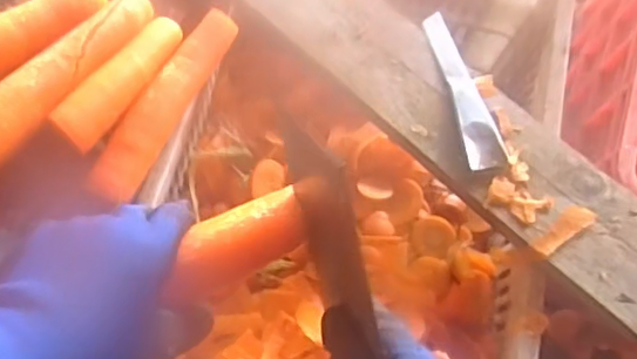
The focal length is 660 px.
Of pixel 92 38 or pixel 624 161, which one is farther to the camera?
pixel 624 161

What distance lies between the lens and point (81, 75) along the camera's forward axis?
0.559 meters

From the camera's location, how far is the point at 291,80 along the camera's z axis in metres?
0.756

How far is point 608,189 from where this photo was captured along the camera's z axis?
1.989 ft

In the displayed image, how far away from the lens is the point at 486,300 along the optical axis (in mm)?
637

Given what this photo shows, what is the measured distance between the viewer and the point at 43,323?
29.6 cm

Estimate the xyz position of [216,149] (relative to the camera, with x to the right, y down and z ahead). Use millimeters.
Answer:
(-110, -32, 689)

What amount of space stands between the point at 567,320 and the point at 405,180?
31.9 centimetres

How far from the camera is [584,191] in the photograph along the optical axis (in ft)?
1.968

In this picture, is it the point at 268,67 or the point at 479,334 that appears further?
the point at 268,67

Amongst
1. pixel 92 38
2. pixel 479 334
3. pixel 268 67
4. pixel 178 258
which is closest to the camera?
pixel 178 258

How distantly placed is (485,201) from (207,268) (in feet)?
1.013

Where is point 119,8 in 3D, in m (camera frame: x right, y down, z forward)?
(-0.184, -0.157, 0.577)

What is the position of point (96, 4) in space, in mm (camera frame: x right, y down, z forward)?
(-211, -167, 593)

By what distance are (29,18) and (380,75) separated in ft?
1.064

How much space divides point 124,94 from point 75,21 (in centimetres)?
9.1

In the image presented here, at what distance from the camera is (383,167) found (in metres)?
0.688

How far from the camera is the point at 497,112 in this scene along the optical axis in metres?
0.617

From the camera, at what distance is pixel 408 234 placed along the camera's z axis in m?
0.658

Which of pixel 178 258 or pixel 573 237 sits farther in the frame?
pixel 573 237

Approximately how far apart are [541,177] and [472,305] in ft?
0.427

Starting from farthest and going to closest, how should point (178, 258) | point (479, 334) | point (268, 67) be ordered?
point (268, 67) > point (479, 334) > point (178, 258)

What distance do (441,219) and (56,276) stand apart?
43.0cm
